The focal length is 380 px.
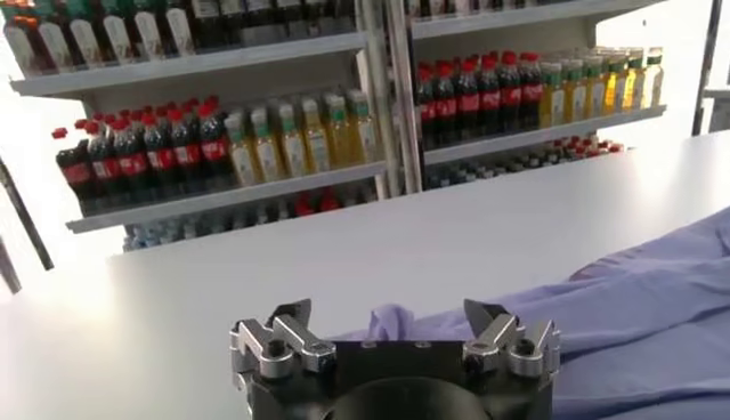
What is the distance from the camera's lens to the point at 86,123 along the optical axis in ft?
3.332

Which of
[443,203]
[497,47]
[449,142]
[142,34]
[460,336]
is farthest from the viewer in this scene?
[497,47]

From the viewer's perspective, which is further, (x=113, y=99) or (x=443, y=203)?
(x=113, y=99)

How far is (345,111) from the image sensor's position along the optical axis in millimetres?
1081

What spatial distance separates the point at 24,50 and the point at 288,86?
0.701 metres

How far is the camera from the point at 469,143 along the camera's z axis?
1152 millimetres

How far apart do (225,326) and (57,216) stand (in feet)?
4.347

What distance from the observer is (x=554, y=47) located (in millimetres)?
1499

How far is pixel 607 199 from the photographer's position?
49.1 cm

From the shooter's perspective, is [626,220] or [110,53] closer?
[626,220]

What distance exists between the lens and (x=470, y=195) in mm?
568

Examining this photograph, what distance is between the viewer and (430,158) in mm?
1134

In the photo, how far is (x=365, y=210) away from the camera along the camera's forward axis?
57.3 centimetres

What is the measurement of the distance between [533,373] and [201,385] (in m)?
0.248

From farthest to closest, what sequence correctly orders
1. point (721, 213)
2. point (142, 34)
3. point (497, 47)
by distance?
point (497, 47), point (142, 34), point (721, 213)

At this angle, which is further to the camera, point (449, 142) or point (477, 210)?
point (449, 142)

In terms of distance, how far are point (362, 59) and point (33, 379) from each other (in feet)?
4.091

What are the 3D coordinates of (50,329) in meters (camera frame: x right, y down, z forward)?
(-0.334, 0.120, 0.396)

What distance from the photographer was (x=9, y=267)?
1.621 metres

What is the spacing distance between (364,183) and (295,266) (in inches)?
37.03

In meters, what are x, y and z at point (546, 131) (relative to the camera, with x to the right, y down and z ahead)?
(0.574, -0.265, 1.182)

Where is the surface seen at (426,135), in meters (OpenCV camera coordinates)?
(0.185, -0.244, 1.142)

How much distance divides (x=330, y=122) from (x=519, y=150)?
796 millimetres
